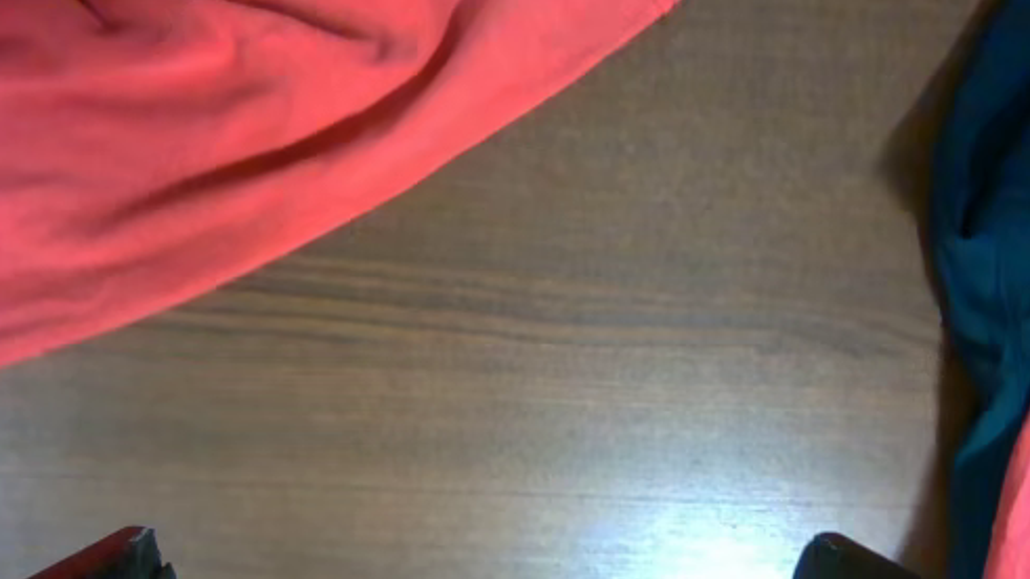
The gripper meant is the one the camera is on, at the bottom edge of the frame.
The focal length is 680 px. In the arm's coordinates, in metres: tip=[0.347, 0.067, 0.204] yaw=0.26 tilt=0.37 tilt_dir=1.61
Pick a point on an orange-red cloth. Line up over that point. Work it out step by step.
Orange-red cloth: at (114, 110)
Spot straight below the gripper: (441, 360)
Error right in the picture ≈ -0.140 m
Error up in the picture ≈ 0.108 m
Picture right, in the arm's axes = (cos(yaw), sin(yaw)) = (cos(0.26), sin(0.26)) = (0.966, 0.257)
Picture up, in the arm's axes = (-sin(yaw), cos(yaw)) = (-0.257, 0.966)
Move = error right · picture right + error up · picture up = -0.140 · (0.966, 0.257) + 0.108 · (-0.257, 0.966) = (-0.163, 0.068) m
New position = tip + move = (0.347, 0.067) + (-0.163, 0.068) = (0.184, 0.135) m
Length of the move = √((-0.163)² + 0.068²) = 0.177 m
Lined up before moving (within 0.02 m)? 0.177 ≥ 0.02, so no
